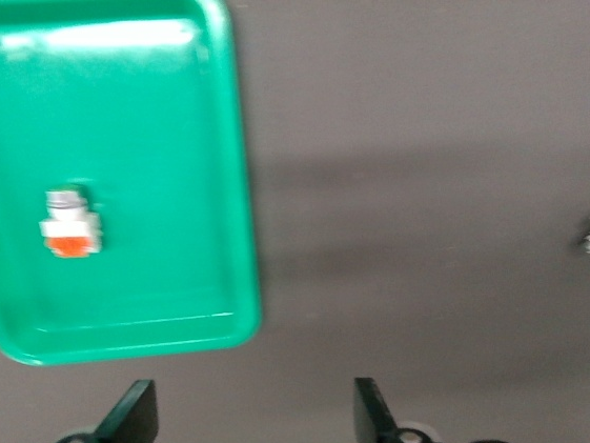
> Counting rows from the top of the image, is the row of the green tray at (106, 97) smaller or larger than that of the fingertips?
smaller
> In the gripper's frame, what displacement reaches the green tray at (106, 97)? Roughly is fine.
0.14 m left, 0.18 m up and 0.20 m forward
